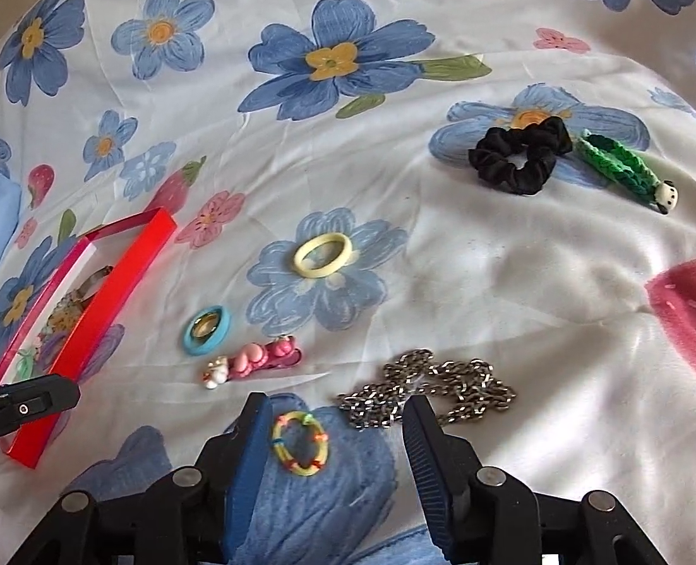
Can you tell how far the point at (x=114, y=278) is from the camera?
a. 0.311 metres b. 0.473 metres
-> a
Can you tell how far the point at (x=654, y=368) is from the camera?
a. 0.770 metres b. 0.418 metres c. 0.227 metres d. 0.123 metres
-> d
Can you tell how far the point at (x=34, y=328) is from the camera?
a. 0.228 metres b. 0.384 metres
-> b
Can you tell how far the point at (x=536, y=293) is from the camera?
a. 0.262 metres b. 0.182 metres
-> b
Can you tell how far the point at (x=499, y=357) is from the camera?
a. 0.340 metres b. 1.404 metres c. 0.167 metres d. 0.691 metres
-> c
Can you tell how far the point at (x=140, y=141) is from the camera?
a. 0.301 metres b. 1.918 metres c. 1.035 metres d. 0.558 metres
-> d
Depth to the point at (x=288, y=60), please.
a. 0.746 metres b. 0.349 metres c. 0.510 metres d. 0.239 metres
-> c
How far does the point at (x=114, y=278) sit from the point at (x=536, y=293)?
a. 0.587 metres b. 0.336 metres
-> b
